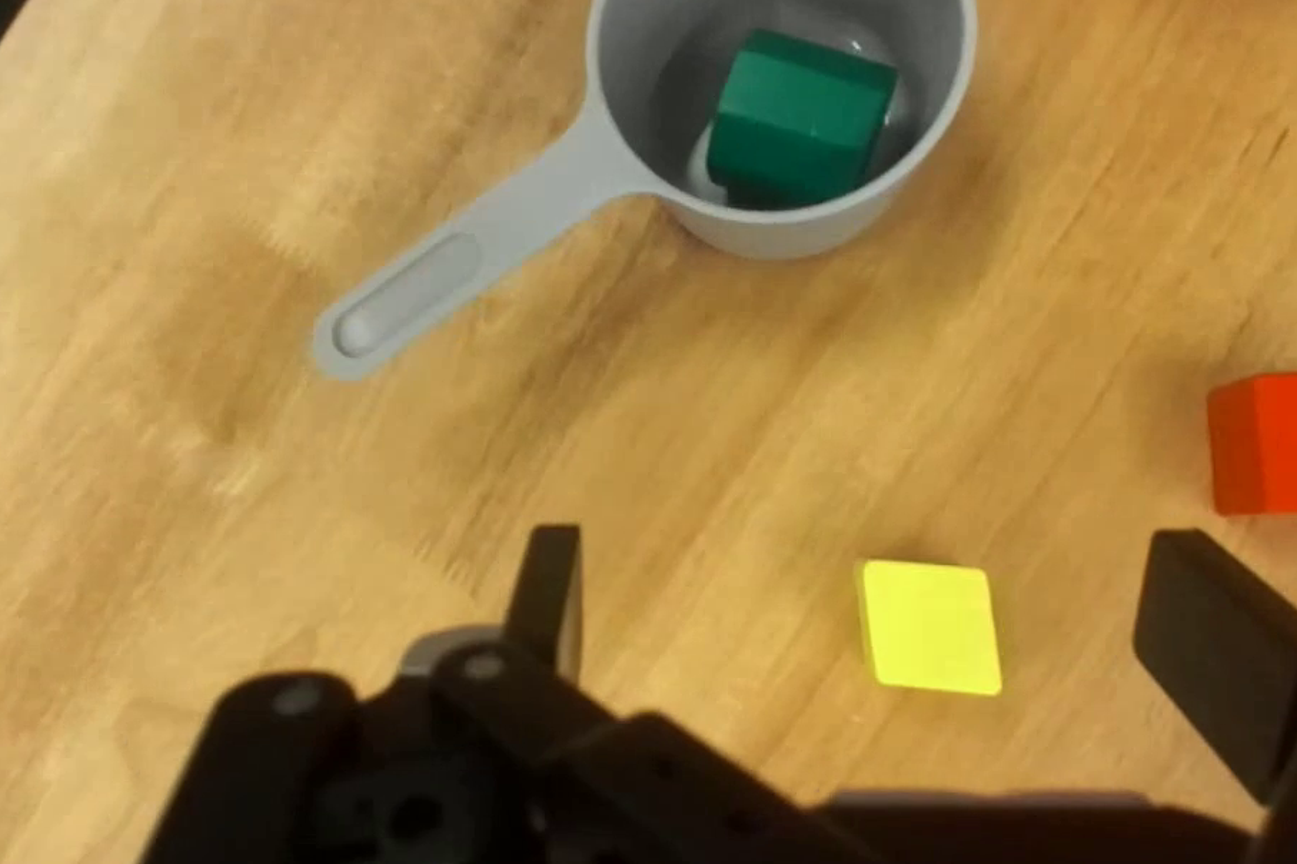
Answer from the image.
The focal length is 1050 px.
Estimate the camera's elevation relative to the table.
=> The camera is at 11.2 inches.
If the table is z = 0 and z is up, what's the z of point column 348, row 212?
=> Its height is 0.0 inches.
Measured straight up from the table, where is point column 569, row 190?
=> It's 2.3 inches up.
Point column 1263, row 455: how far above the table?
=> It's 1.2 inches up.
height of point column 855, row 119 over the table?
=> Its height is 1.6 inches.
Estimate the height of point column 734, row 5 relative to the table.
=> Its height is 0.6 inches.
